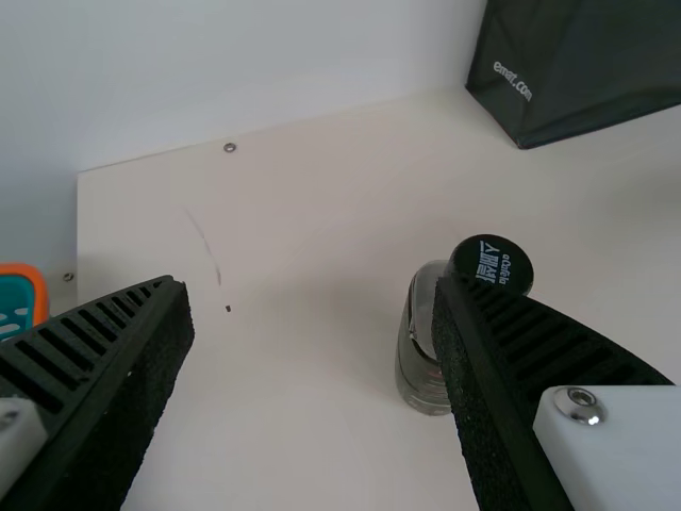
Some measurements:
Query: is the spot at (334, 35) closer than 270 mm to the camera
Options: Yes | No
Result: No
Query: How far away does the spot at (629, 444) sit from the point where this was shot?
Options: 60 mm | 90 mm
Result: 60 mm
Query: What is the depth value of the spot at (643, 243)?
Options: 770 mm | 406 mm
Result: 406 mm
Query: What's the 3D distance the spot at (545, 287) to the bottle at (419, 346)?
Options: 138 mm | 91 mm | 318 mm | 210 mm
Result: 210 mm
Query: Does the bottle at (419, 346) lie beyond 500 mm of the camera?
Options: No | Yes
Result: No
